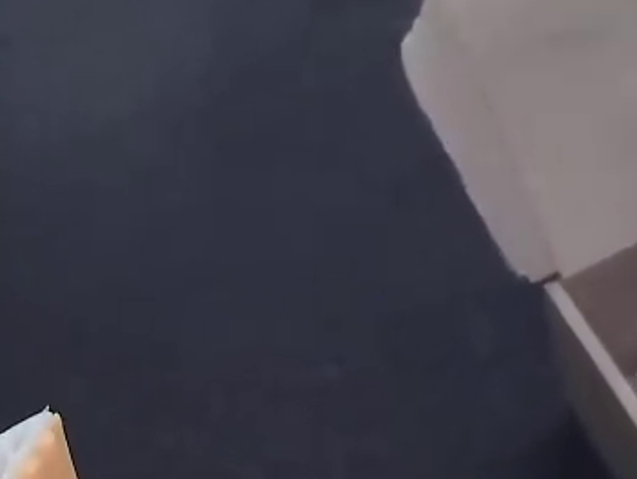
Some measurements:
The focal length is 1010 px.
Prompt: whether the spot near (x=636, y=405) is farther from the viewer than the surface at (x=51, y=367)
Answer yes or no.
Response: No

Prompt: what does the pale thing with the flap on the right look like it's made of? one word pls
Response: Cardboard

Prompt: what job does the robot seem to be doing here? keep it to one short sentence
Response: It may be packing or unpacking an open carton, but this view doesn't show enough to be sure.

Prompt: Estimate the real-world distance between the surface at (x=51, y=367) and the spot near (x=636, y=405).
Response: 13.3 inches

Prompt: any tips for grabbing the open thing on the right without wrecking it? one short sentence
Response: Grip it lightly by the side wall and avoid pulling on the raised flap.

